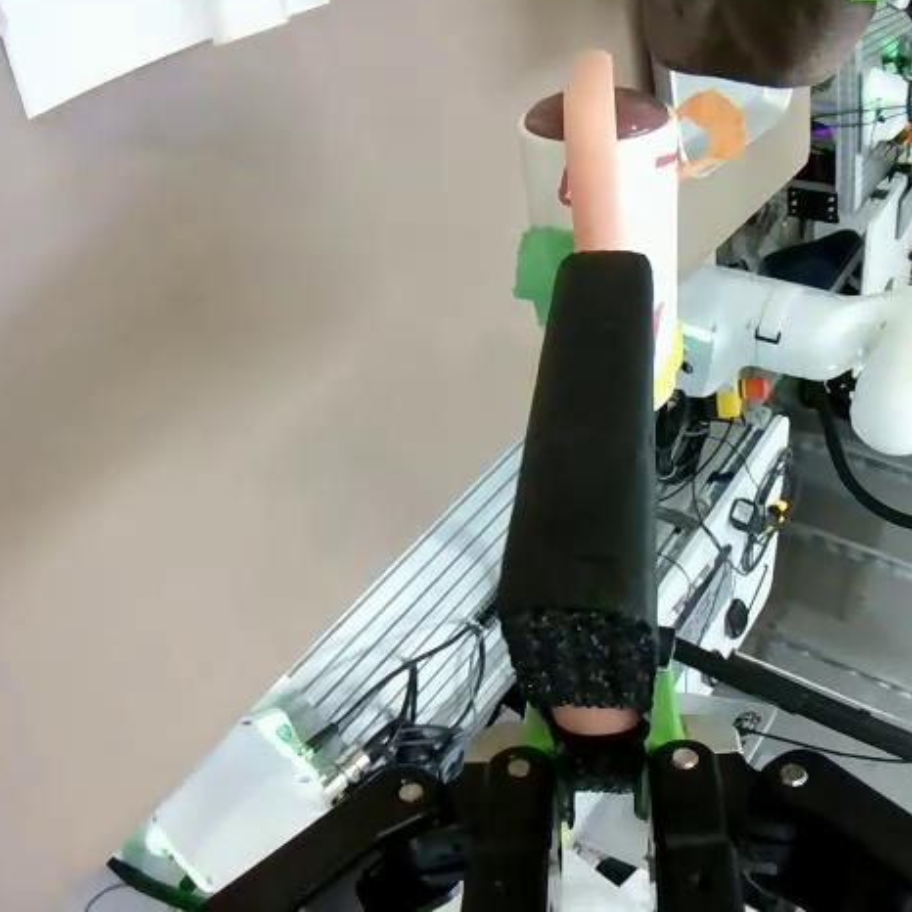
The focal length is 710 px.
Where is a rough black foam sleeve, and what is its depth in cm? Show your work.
Pixel: (578, 558)
Edges: (519, 482), (654, 482)
Size in the image = 654 - 519 = 135 px
True size ≈ 1.8 cm
Depth = focal length * true size / size in the image = 710 * 1.8 / 135 = 9.5 cm
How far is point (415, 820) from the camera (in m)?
0.094
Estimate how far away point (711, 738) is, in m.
0.109
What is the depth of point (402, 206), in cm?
37.0
